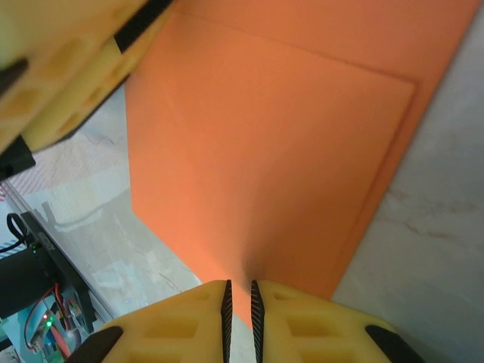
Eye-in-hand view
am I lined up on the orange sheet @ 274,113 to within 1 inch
No.
